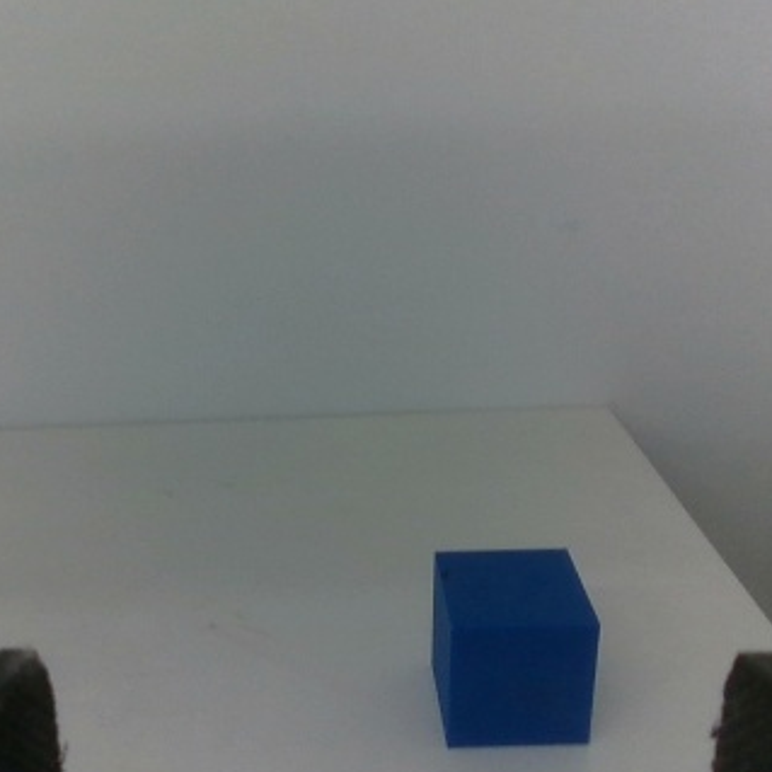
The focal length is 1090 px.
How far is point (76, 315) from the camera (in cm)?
63.7
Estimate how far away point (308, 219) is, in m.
0.619
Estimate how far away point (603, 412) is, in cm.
66.8
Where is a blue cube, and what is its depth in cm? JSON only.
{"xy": [514, 649], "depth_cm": 36.4}
